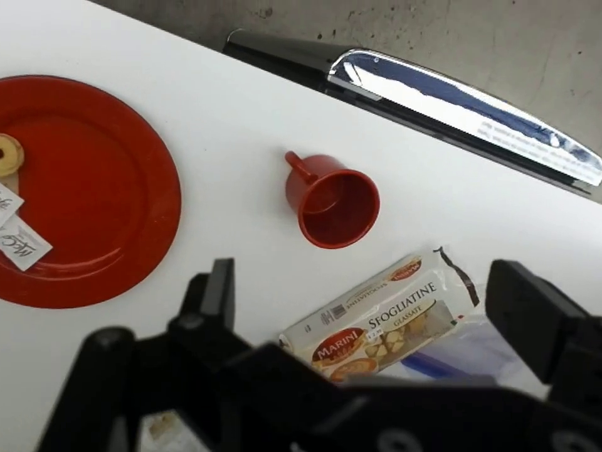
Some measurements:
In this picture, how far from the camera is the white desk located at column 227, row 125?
19.7 inches

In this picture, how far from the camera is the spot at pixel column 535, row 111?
64.5 inches

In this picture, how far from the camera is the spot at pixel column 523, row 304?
5.7 inches

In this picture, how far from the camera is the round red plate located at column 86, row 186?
19.0 inches

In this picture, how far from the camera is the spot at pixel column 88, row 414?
3.2 inches

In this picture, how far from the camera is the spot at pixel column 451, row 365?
29.2 inches

